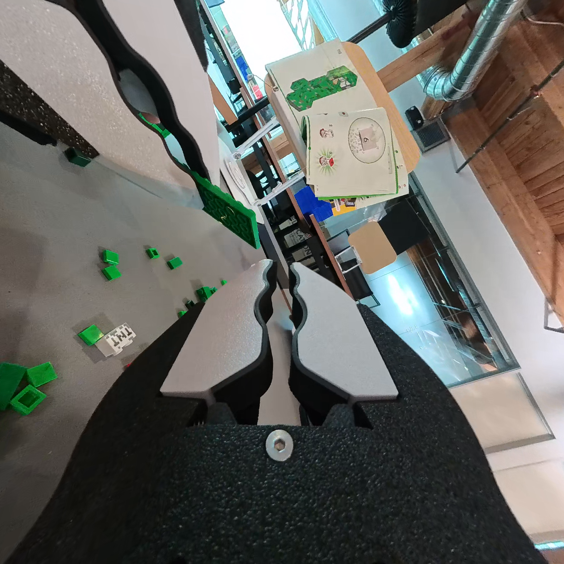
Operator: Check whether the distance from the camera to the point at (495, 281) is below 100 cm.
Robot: no
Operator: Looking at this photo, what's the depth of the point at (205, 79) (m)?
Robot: Looks like 0.109 m.
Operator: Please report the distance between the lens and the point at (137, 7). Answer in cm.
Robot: 8.4 cm, roughly.
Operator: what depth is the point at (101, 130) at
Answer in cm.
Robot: The camera is 8.9 cm from the point at (101, 130).
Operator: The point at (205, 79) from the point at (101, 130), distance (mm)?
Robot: Around 52 mm, point to point.
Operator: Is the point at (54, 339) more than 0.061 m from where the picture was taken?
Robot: yes
